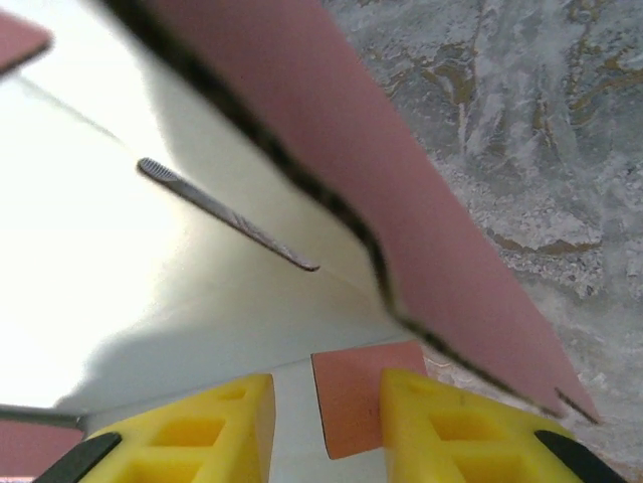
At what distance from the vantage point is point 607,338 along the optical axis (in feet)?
0.442

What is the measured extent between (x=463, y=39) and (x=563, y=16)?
0.127 ft

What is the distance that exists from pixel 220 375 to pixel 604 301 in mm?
143

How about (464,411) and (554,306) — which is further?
(554,306)

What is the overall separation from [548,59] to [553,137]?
30mm

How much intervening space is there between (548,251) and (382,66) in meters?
0.121

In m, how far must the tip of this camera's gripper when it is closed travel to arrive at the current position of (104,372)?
0.100

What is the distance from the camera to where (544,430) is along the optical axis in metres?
0.064

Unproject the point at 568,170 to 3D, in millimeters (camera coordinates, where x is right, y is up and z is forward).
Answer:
(90, 26, 143)

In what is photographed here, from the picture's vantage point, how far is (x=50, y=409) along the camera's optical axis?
0.599 ft

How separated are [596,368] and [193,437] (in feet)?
0.448

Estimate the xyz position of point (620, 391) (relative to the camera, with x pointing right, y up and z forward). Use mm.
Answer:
(101, -51, 132)

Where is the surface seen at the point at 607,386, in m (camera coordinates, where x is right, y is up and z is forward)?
(0.099, -0.050, 0.135)

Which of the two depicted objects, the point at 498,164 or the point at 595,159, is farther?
the point at 498,164

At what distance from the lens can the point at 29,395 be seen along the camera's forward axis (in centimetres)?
16.5

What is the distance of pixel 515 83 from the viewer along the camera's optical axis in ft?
0.511

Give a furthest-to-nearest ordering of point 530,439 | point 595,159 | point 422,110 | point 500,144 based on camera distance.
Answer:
point 422,110 > point 500,144 > point 595,159 > point 530,439

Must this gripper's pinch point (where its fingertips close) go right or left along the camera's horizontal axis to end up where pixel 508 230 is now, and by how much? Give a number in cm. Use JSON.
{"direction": "right", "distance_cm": 7.4}

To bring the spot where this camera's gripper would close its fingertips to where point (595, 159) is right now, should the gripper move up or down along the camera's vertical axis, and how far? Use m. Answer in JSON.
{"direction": "up", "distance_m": 0.065}

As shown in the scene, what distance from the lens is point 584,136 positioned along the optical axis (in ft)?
0.458

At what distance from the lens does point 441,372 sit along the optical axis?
17.8 cm

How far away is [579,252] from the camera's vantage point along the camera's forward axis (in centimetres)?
14.1

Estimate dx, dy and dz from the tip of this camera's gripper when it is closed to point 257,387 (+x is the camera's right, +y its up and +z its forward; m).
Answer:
(-0.015, 0.005, -0.012)

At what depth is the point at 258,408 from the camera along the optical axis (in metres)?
0.078

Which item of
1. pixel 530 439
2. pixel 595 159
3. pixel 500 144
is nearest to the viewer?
pixel 530 439

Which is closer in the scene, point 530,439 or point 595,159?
point 530,439

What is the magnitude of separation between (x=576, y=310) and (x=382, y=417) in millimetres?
93
